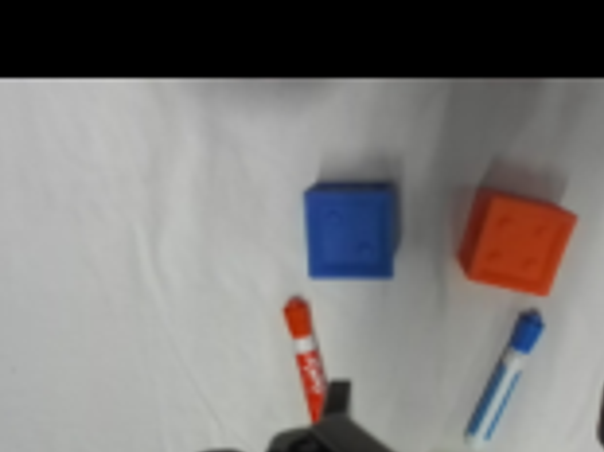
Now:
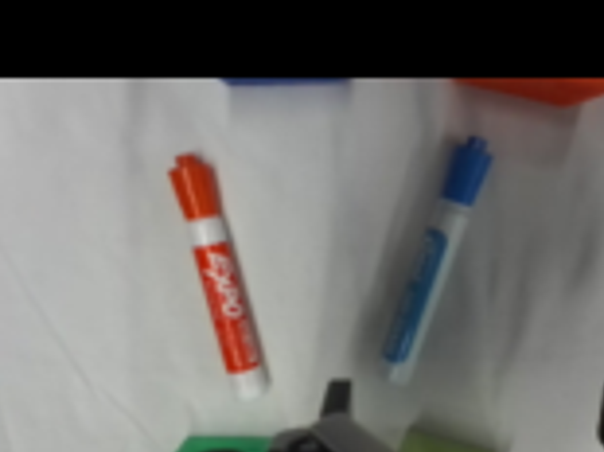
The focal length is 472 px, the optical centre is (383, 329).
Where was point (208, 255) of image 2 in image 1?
[305, 358]
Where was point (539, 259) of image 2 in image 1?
[507, 357]
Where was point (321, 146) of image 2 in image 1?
[374, 293]
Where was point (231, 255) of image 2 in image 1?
[318, 358]
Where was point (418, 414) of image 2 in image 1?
[428, 447]
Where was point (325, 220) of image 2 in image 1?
[374, 334]
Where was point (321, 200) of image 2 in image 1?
[372, 323]
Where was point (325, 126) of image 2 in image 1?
[377, 283]
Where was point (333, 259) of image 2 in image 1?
[378, 356]
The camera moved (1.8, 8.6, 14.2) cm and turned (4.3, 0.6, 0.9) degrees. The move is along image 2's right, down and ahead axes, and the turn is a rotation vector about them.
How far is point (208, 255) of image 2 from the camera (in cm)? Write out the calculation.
Same point in image 1: (305, 358)
Lens distortion: small
Without the rotation = (305, 358) rotated by (-4.3, -0.6, -0.9) degrees = (300, 395)
Disparity in y = 395 - 255 = 140 px
Pixels from centre = 395 - 329 = 66 px
Depth = (focal length × move down - pixels from centre × move ahead) / disparity = (472 × 8.6 - 66 × 14.2) / 140 = (4059.2 - 937.2) / 140 = 3122 / 140 = 22.3 cm
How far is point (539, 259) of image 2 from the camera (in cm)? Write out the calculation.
Same point in image 1: (507, 357)
Lens distortion: small
Without the rotation = (507, 357) rotated by (-4.3, -0.6, -0.9) degrees = (503, 391)
Disparity in y = 391 - 259 = 132 px
Pixels from centre = 391 - 329 = 62 px
Depth = (focal length × move down - pixels from centre × move ahead) / disparity = (472 × 8.6 - 62 × 14.2) / 132 = (4059.2 - 880.4) / 132 = 3178.8 / 132 = 24.1 cm
